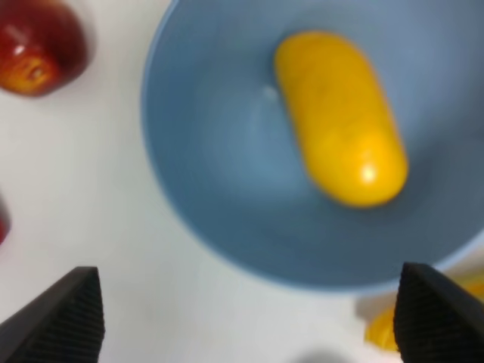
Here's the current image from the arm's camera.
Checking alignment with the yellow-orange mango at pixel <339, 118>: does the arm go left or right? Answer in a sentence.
The lateral correction needed for the yellow-orange mango at pixel <339, 118> is to the right.
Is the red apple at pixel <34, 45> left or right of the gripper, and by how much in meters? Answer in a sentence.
The left-right offset of the red apple at pixel <34, 45> with respect to the end effector is 0.146 m left.
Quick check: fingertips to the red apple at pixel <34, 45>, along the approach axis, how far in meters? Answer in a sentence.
Along the gripper's pointing direction, the red apple at pixel <34, 45> lies ahead of the fingertips by 0.233 m.
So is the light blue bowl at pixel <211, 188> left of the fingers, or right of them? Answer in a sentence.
In this image, the light blue bowl at pixel <211, 188> sits on the gripper's left.
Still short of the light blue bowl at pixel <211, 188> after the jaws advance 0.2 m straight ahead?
no
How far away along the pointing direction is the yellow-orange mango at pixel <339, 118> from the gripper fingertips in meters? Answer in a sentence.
The along-axis distance from the fingertips to the yellow-orange mango at pixel <339, 118> works out to 0.138 m.
